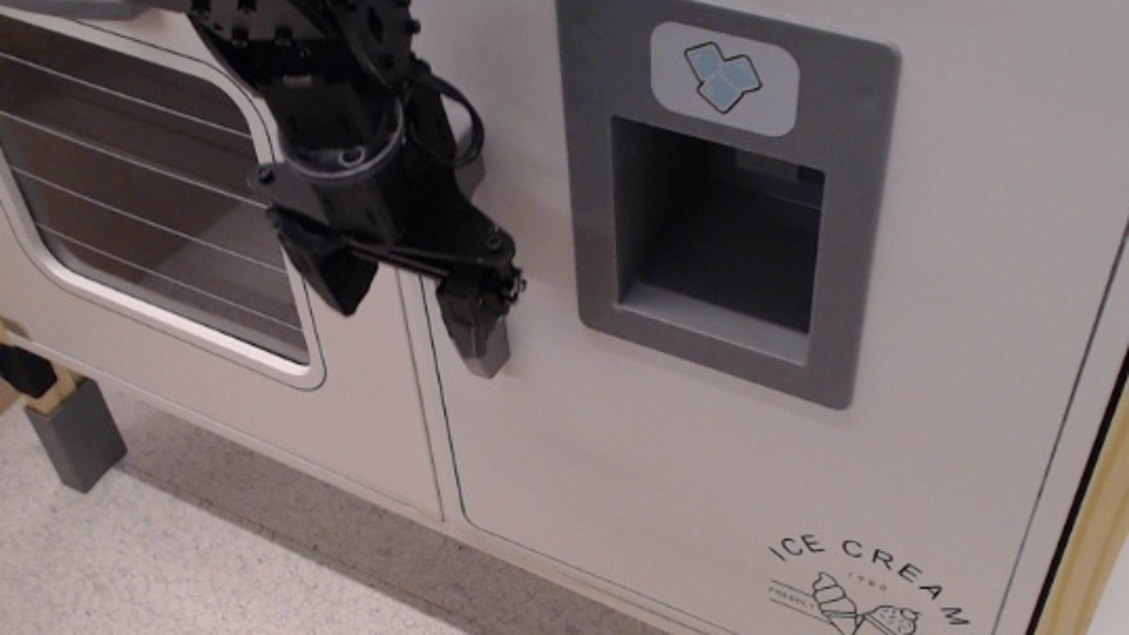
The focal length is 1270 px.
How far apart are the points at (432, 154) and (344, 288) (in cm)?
8.2
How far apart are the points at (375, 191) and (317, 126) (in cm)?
3.1
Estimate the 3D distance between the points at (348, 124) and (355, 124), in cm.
0.2
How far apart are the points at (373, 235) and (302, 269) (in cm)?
5.6
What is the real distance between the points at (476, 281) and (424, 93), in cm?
6.6
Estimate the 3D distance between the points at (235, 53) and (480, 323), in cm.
12.8
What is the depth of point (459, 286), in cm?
43.7
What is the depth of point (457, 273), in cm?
43.9
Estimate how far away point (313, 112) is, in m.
0.374
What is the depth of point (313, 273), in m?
0.471
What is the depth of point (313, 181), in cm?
39.2
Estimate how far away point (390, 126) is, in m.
0.395
